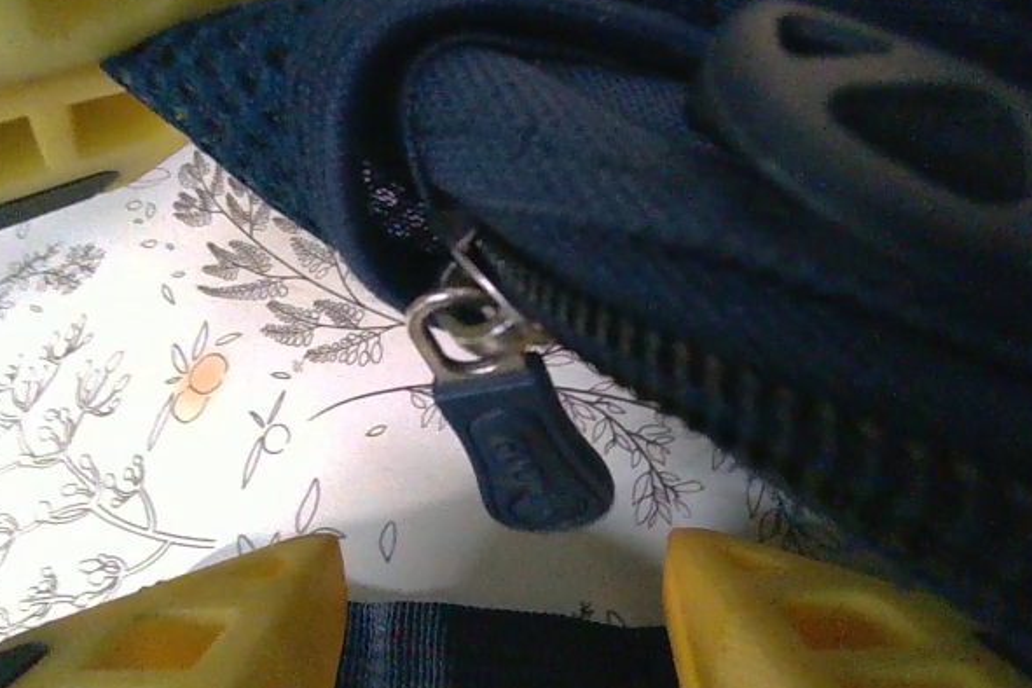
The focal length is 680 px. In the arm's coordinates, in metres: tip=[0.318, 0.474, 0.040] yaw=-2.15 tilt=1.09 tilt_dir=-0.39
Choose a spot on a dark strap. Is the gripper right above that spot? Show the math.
Dark strap: at (491, 669)
Going straight down, the gripper lands at: (544, 598)
Offset right in the picture ≈ -0.008 m
Offset up in the picture ≈ -0.010 m
Picture right, in the arm's axes = (cos(yaw), sin(yaw)) = (cos(-2.15), sin(-2.15)) = (-0.547, -0.837)
Picture up, in the arm's axes = (-sin(yaw), cos(yaw)) = (0.837, -0.547)
Move = offset right × picture right + offset up × picture up = -0.008 × (-0.547, -0.837) + (-0.010) × (0.837, -0.547) = (-0.004, 0.012) m
New position = tip + move = (0.318, 0.474) + (-0.004, 0.012) = (0.314, 0.486) m
Length of the move = √((-0.004)² + 0.012²) = 0.013 m
Lined up (within 0.02 m)? 0.013 < 0.02, so yes
